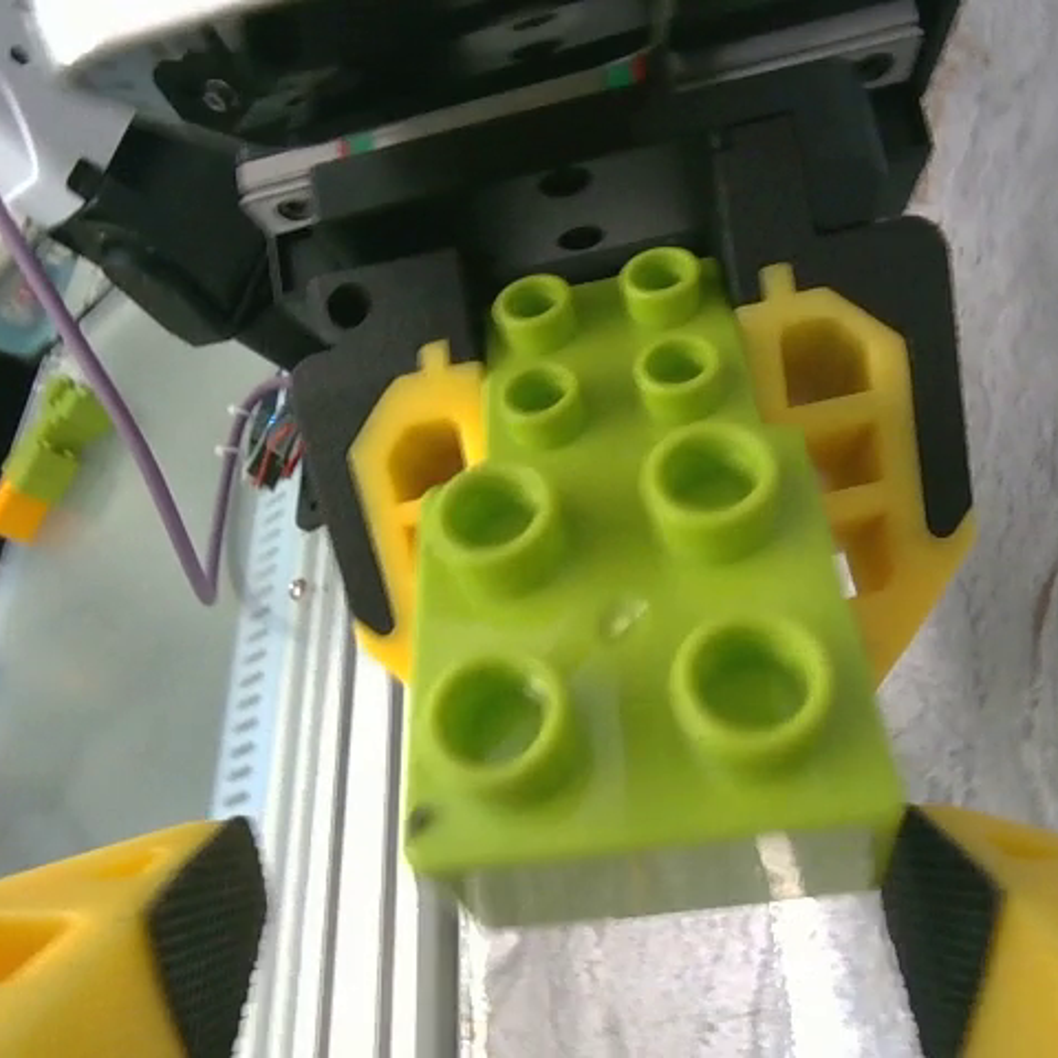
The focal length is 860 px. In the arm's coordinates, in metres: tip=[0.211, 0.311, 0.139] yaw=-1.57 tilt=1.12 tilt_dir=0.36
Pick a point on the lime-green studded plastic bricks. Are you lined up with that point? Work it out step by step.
Lime-green studded plastic bricks: at (646, 640)
Going straight down, the gripper lands at: (928, 949)
Gap right in the image ≈ 0.022 m (as if seen from straight overhead; perspective puts the point's pixel left of the landing spot)
Gap up in the image ≈ 0.012 m
Image right, in the arm's axes = (cos(yaw), sin(yaw)) = (cos(-1.57), sin(-1.57)) = (0.001, -1.000)
Image up, in the arm's axes = (-sin(yaw), cos(yaw)) = (1.000, 0.001)
Move = gap right × image right + gap up × image up = 0.022 × (0.001, -1.000) + 0.012 × (1.000, 0.001) = (0.012, -0.022) m
Target = tip + move = (0.211, 0.311) + (0.012, -0.022) = (0.223, 0.289) m
Distance to move = √(0.012² + (-0.022)²) = 0.025 m
Lined up (within 0.02 m)? 0.025 ≥ 0.02, so no
